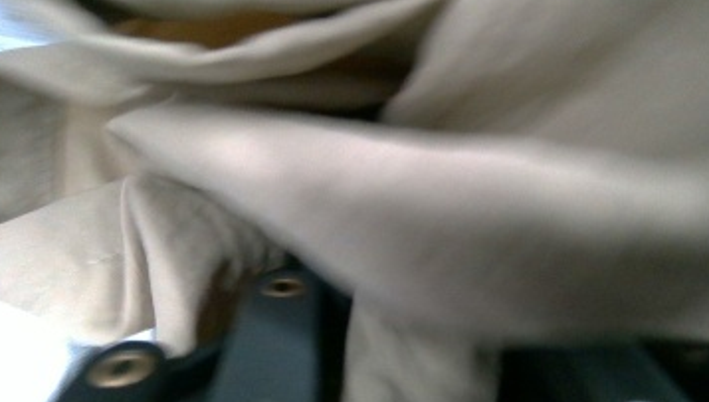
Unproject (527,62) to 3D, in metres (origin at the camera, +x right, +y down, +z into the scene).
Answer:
(0.027, -0.021, 0.066)

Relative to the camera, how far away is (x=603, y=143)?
0.065m

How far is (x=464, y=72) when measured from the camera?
6.9 cm

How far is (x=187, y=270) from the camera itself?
0.305 ft

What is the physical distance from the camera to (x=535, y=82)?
6.7cm

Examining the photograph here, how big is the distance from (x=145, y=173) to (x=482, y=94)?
0.266 feet

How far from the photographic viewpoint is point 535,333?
0.063m

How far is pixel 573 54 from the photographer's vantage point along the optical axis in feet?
0.212

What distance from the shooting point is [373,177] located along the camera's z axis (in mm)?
62

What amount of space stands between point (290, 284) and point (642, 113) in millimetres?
61

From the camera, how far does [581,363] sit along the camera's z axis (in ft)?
0.188

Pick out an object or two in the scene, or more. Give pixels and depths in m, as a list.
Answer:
- tan cloth (494, 197): 0.056 m

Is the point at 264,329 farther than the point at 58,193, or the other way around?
the point at 58,193

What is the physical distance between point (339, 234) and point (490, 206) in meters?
0.023

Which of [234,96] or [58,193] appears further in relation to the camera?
[58,193]

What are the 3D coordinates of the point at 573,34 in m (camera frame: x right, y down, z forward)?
(0.033, -0.025, 0.064)

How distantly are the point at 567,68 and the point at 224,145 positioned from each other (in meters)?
0.057

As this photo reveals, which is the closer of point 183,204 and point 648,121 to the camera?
point 648,121
